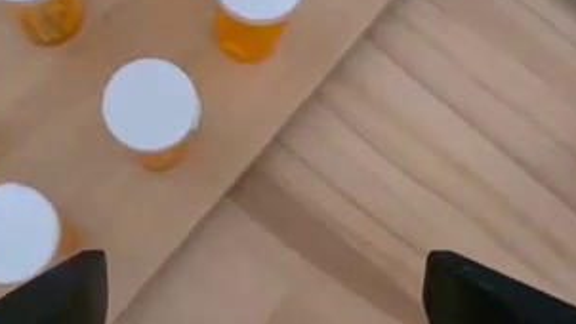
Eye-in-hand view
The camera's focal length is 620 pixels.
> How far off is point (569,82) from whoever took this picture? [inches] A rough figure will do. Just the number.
18
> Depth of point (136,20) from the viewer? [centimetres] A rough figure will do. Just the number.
37
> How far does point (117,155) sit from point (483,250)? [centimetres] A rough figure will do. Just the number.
24
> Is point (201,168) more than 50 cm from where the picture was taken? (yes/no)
no
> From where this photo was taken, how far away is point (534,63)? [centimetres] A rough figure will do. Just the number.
45
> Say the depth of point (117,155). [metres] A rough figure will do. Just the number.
0.35
